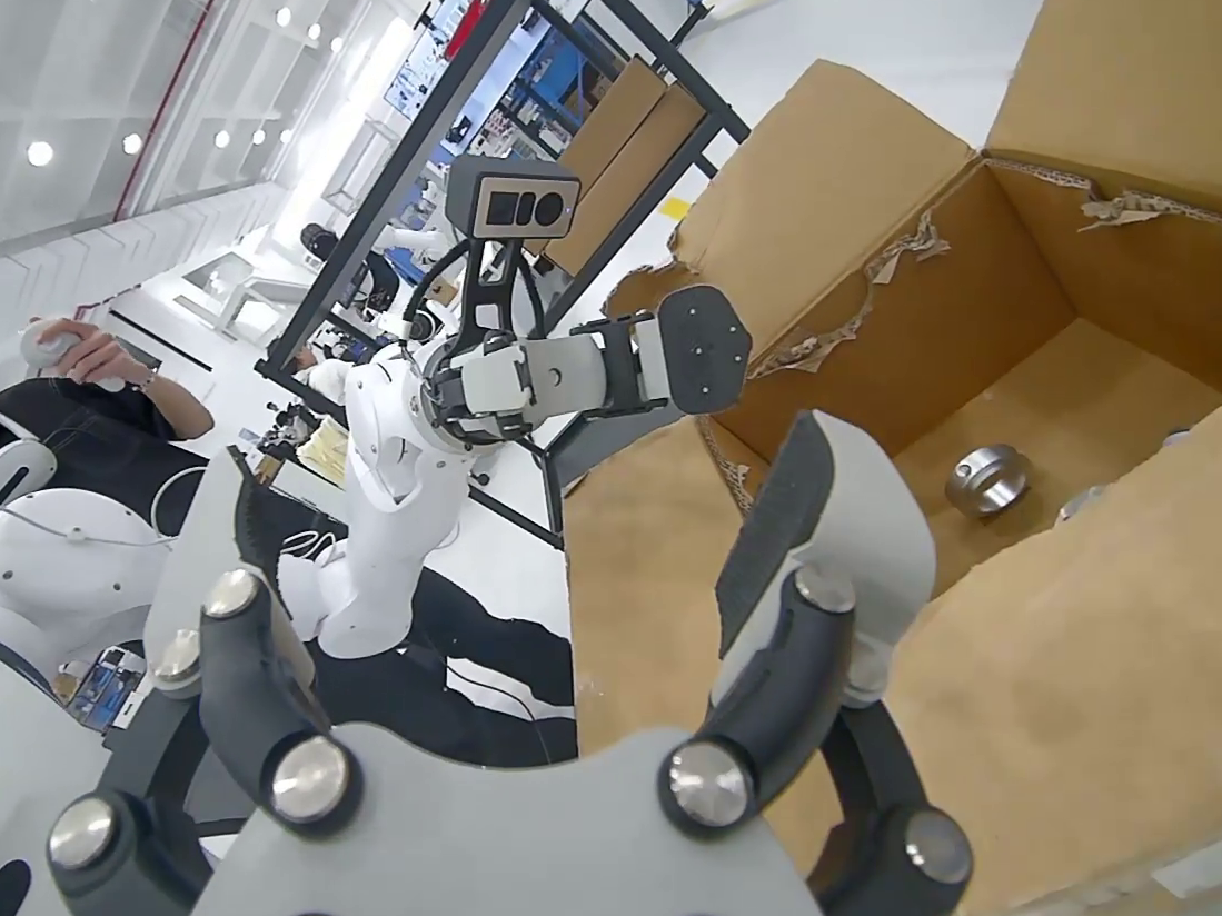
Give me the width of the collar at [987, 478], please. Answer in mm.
approx. 51 millimeters

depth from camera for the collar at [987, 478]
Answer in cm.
approx. 33 centimeters

